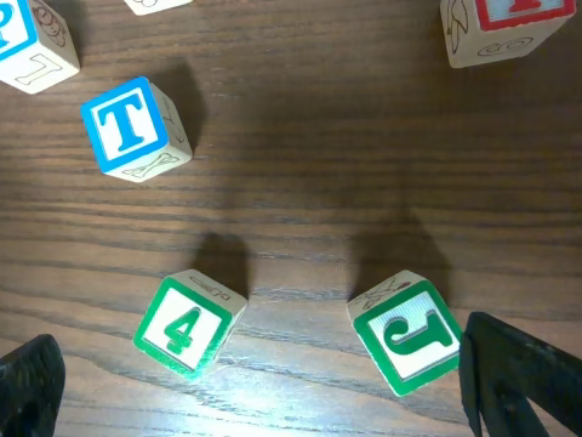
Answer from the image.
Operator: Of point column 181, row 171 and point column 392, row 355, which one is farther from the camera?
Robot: Point column 181, row 171
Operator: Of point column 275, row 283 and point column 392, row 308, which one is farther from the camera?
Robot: Point column 275, row 283
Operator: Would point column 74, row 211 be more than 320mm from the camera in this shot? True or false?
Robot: False
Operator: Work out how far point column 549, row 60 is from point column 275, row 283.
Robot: About 142mm
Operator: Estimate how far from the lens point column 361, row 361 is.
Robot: About 166mm
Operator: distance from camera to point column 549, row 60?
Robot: About 166mm
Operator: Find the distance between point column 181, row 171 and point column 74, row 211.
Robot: About 56mm
